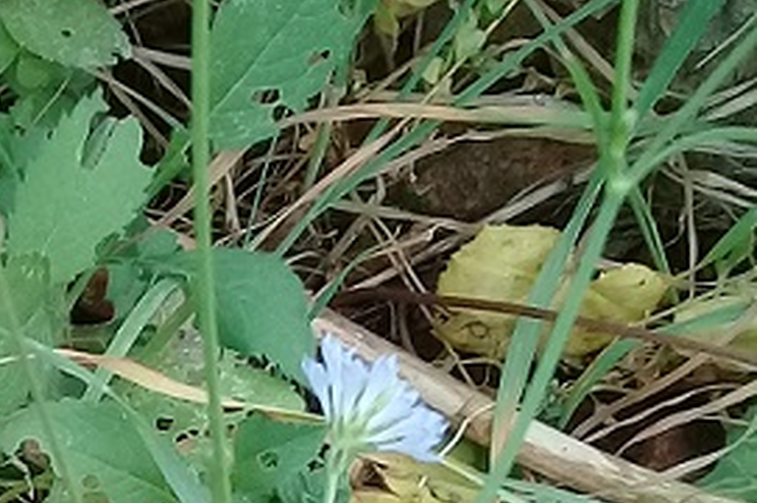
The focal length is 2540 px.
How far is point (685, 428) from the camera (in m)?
0.72
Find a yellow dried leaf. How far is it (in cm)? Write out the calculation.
Position in the image: (515, 283)
Edge pixels: (439, 289), (663, 300)
Span in the image = √((663 - 439)² + (300 - 289)²) = 224 px
Real span ≈ 6.1 cm
Distance from the camera = focal length × real span / span in the image = 2540 × 6.1 / 224 = 69.2 cm
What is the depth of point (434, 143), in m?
0.70
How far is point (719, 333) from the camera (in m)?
0.70
